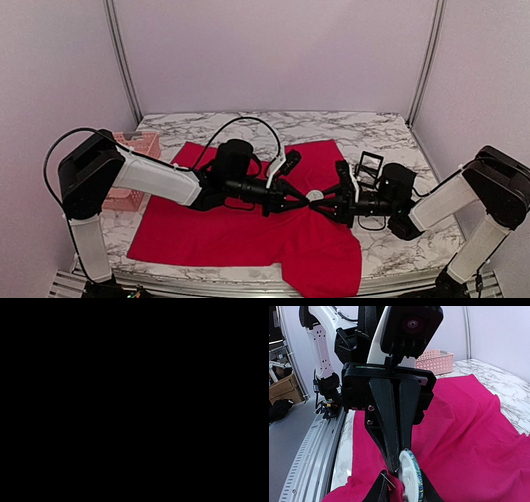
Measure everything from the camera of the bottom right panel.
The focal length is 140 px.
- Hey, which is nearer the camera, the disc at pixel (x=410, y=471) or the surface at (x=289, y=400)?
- The disc at pixel (x=410, y=471)
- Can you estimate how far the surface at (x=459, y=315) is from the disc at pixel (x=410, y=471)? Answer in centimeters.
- About 87 centimeters
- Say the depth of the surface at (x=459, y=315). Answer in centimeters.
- About 66 centimeters
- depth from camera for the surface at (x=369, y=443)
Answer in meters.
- About 0.30 meters
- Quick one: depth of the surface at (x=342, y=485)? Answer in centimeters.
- About 21 centimeters
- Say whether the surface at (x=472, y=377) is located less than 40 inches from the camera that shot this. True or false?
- True
